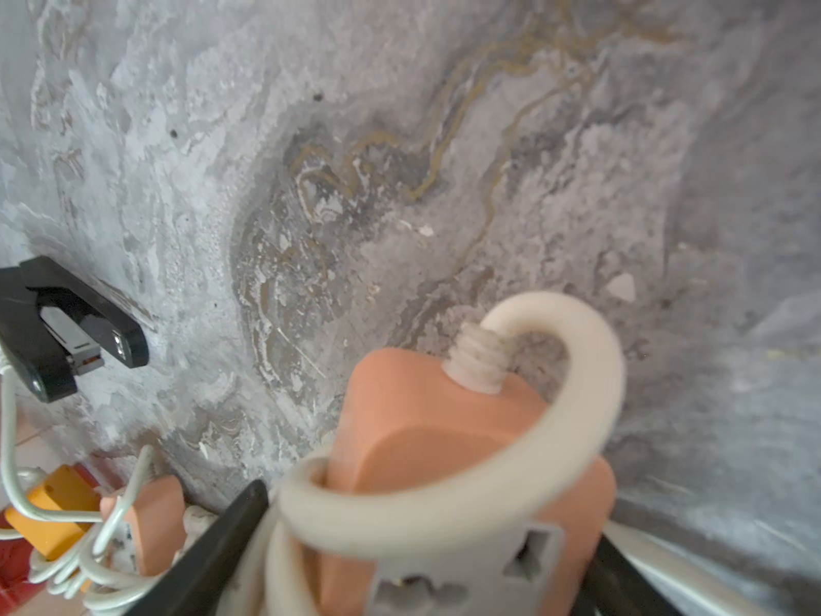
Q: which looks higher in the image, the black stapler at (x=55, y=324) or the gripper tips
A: In the image, the black stapler at (x=55, y=324) appears higher than the gripper tips.
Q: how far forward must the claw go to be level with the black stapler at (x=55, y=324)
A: The axial distance from the jaws to the black stapler at (x=55, y=324) is 0.096 metres.
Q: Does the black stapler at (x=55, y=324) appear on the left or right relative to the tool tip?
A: Measured against the claw, the black stapler at (x=55, y=324) lies left.
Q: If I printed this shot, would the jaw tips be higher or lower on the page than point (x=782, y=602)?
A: The jaw tips are higher in the shot.
